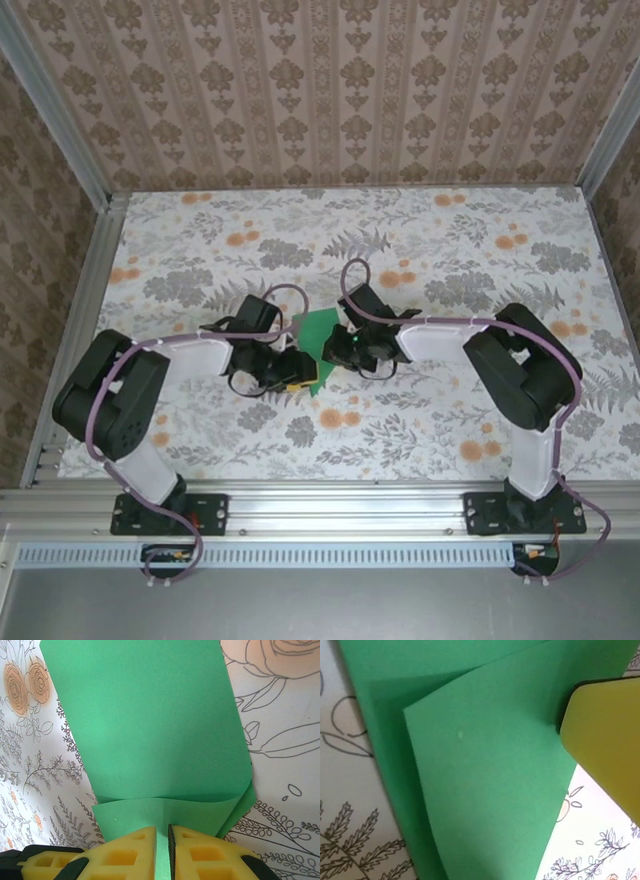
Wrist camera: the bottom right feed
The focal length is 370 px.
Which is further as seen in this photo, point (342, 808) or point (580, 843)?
point (580, 843)

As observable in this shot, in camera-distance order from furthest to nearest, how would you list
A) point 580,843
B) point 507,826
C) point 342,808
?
1. point 580,843
2. point 507,826
3. point 342,808

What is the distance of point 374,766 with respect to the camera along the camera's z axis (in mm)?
70

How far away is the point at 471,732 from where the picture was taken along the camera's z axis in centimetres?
8.1

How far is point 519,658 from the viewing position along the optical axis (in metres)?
0.085

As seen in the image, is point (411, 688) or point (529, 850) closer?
point (411, 688)

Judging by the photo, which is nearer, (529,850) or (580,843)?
(529,850)

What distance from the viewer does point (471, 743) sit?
82 mm

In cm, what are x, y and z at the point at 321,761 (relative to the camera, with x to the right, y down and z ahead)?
(-2.7, 0.0, 6.3)

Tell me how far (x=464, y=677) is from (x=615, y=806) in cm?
9.0

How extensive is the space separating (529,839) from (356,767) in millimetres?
57

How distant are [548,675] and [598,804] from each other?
0.194 ft

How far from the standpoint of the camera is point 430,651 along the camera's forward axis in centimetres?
7.1

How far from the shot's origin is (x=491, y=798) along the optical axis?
0.090m

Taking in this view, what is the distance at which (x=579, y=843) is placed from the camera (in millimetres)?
129

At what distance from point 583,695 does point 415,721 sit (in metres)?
0.040

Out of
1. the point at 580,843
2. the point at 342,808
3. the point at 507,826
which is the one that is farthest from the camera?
the point at 580,843

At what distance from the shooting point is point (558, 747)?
10.2 cm

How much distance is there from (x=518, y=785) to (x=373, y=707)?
4.4 centimetres

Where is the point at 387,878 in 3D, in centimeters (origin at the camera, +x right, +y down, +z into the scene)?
(-2.1, 2.6, 7.8)

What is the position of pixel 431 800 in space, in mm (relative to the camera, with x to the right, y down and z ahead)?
(-10, 9, 78)

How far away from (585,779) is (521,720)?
42 millimetres

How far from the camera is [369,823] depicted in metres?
0.072
